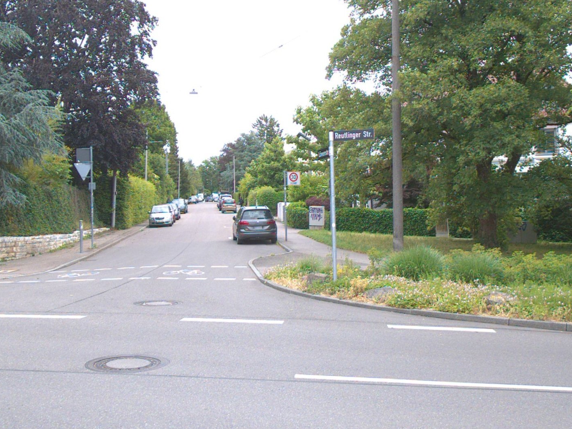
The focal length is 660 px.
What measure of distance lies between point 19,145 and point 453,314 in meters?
18.5

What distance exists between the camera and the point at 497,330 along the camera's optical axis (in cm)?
924

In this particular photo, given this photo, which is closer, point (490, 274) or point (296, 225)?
point (490, 274)

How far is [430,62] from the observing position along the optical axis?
21660 mm

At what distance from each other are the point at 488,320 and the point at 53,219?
81.3ft

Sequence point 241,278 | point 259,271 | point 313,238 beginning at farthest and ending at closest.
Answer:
1. point 313,238
2. point 259,271
3. point 241,278

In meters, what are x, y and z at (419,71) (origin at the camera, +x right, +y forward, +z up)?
(5.00, 24.57, 5.11)

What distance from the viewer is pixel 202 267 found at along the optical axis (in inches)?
742

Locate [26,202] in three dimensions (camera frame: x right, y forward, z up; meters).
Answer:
(-9.07, 22.94, 0.40)

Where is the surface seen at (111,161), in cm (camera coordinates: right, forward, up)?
(-1031, 3873, 297)

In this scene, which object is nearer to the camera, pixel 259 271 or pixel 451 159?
pixel 259 271

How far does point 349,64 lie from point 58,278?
563 inches

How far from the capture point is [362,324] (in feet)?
31.2

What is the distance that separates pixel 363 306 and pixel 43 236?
19531mm

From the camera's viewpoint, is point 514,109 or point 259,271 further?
point 514,109

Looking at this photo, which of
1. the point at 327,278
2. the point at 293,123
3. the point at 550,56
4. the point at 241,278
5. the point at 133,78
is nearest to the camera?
the point at 327,278

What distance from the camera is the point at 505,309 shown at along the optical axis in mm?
10131

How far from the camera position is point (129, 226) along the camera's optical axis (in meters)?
44.6

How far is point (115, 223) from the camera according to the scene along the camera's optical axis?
43328 mm

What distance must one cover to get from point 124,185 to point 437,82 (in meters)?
25.4

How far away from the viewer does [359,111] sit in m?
29.1

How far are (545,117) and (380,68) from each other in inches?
248

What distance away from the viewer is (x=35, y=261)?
928 inches
